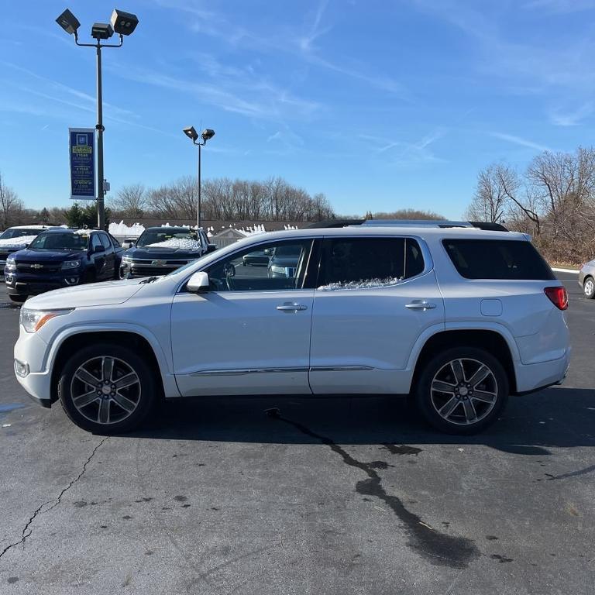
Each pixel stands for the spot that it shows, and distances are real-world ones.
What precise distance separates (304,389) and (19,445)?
2417 mm

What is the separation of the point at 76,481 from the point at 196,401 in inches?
79.2

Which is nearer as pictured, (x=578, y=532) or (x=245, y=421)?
(x=578, y=532)

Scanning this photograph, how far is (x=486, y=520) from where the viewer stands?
142 inches

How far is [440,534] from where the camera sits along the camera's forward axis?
3.44 meters

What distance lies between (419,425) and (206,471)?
6.93 feet

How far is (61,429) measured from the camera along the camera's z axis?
5.21 metres

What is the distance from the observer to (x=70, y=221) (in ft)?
206

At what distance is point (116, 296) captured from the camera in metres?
4.96

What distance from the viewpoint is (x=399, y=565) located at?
3.11m

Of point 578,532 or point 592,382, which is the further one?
point 592,382

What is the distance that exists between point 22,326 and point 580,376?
21.1 ft

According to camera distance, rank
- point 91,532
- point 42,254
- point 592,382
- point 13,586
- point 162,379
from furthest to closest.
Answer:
point 42,254 > point 592,382 > point 162,379 > point 91,532 > point 13,586

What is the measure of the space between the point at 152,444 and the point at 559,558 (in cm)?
314

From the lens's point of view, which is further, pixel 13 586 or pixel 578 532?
pixel 578 532

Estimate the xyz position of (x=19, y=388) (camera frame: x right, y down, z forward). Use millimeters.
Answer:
(-3113, 1020, 6484)

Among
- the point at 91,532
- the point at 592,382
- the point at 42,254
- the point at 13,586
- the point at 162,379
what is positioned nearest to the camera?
the point at 13,586

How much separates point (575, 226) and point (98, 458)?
38877 millimetres

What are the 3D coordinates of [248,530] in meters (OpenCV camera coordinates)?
(-0.29, 1.39, 3.46)

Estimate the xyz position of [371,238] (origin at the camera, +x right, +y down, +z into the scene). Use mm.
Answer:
(657, -527, 5141)

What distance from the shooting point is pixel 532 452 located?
4.74m

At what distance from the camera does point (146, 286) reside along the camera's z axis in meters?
5.02

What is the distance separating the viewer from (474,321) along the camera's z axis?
16.1 ft
